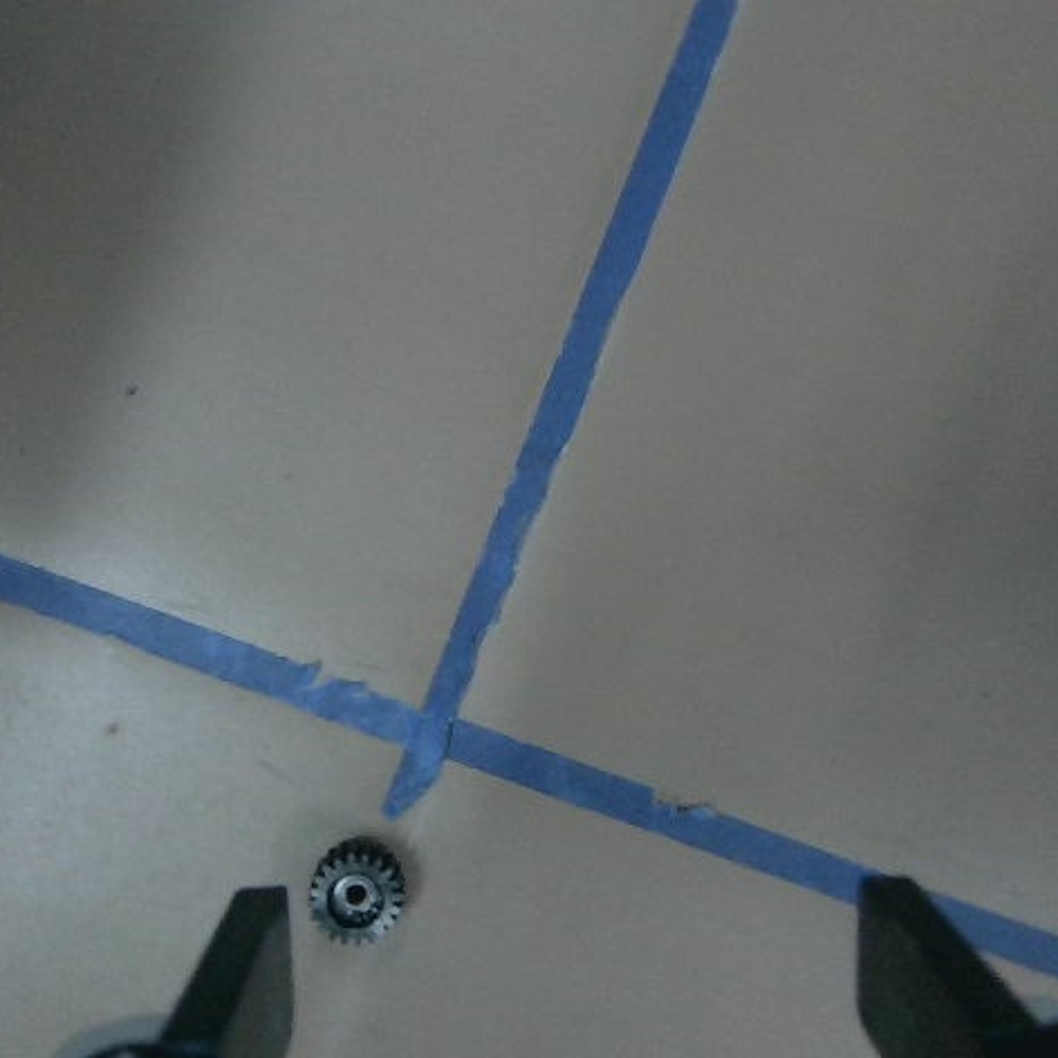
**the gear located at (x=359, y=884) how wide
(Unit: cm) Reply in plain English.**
To grasp the gear located at (x=359, y=884), the gripper must open about 2.2 cm.

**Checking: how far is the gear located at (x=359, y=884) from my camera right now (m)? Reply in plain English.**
The gear located at (x=359, y=884) appears at a camera distance of 0.244 m.

